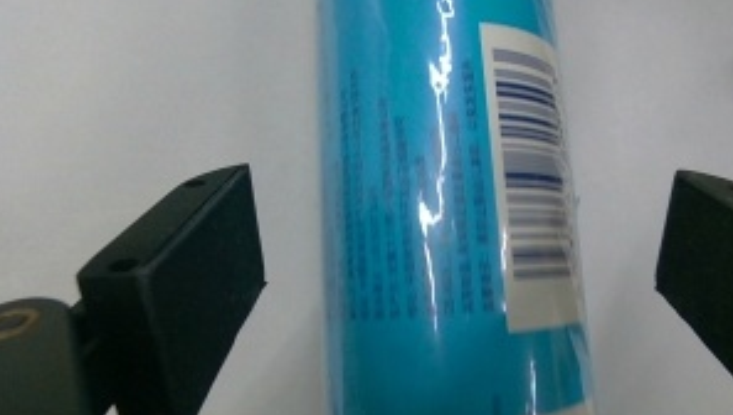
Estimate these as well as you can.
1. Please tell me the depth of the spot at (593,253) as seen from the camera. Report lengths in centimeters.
14.9 centimeters
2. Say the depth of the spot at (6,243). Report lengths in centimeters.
16.4 centimeters
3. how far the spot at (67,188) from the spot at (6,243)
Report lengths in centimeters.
2.2 centimeters
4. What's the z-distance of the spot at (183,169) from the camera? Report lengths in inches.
6.4 inches
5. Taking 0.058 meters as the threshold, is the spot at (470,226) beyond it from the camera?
yes
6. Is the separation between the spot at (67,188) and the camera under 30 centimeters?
yes
